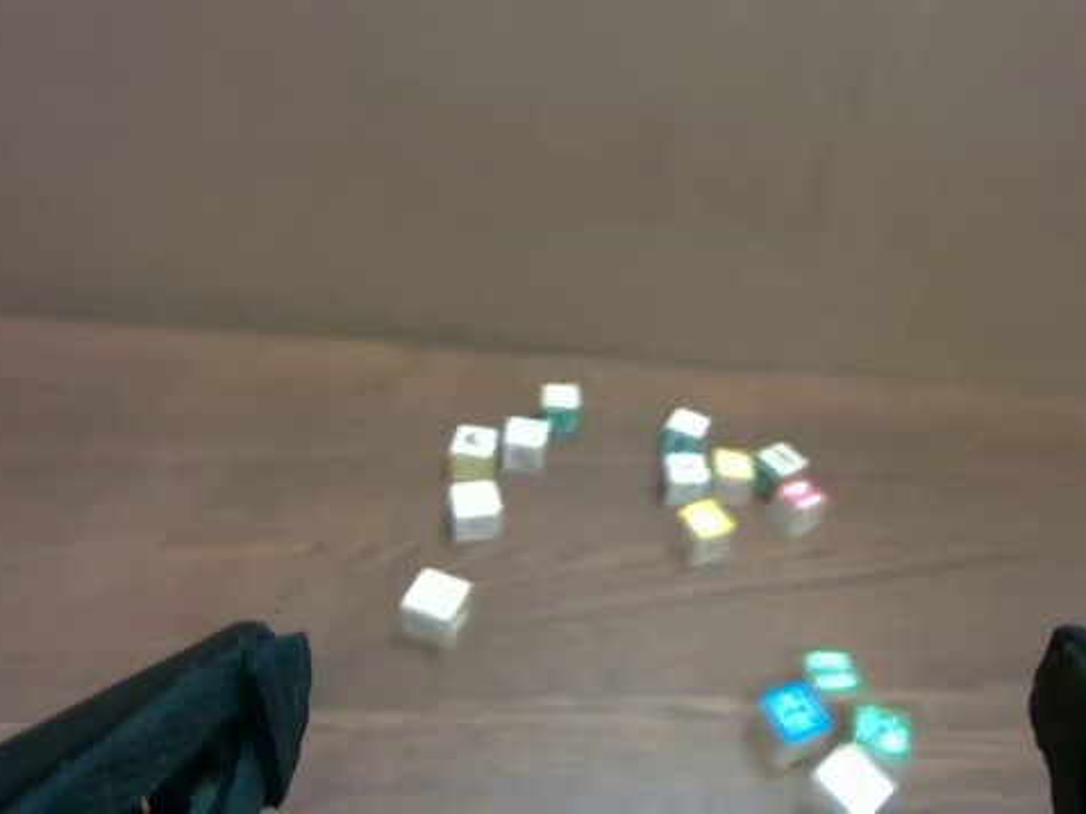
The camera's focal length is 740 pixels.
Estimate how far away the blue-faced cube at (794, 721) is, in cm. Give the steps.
True size ≈ 3.7 cm
Opposite edges: (764, 734), (826, 709)
Size in pixels = sqrt((826 - 764)^2 + (734 - 709)^2) = 67 px
Depth = focal length * true size / size in pixels = 740 * 3.7 / 67 = 40.9 cm
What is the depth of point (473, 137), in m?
0.602
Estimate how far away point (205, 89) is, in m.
0.558
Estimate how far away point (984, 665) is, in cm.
50.3
